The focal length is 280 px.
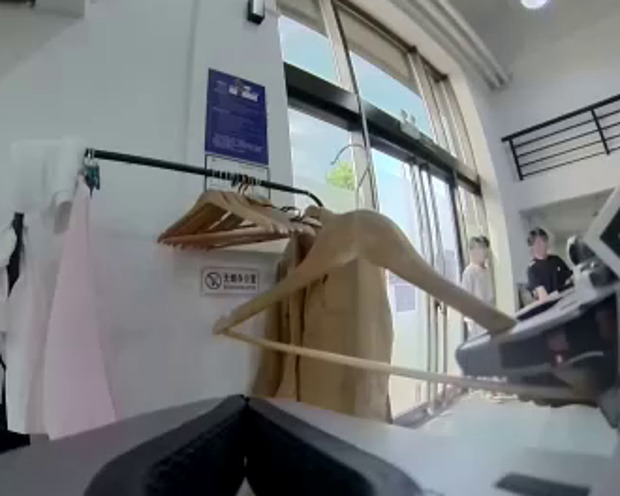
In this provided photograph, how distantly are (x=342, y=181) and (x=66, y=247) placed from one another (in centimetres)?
186.7

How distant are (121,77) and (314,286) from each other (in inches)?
43.56

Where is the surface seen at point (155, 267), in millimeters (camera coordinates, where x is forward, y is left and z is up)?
(872, 528, -67)

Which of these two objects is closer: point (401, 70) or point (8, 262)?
point (8, 262)

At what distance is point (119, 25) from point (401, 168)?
7.798ft

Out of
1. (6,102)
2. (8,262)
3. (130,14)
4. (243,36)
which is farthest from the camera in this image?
(243,36)

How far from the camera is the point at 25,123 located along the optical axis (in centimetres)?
63.0

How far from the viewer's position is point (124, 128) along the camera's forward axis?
2.830 feet

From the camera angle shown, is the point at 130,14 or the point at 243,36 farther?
the point at 243,36

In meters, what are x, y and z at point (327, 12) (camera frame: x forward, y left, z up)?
(2.663, -0.314, 2.568)

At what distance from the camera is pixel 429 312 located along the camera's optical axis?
8.476 ft

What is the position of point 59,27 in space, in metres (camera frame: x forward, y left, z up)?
(0.715, 0.978, 0.966)

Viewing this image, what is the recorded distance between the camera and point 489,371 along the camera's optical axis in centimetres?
18.7

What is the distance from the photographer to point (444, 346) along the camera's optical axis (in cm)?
264.1

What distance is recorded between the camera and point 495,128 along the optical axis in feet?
13.388

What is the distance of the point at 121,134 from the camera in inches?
33.52

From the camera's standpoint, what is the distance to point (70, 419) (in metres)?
0.307

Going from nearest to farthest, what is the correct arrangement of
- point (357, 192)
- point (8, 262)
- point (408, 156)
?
point (8, 262)
point (357, 192)
point (408, 156)

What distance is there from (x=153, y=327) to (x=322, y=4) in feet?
11.900

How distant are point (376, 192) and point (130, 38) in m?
1.787

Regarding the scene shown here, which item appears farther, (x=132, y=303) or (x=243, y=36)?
(x=243, y=36)

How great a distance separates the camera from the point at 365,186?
6.933 ft

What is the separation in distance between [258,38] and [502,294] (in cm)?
380.0
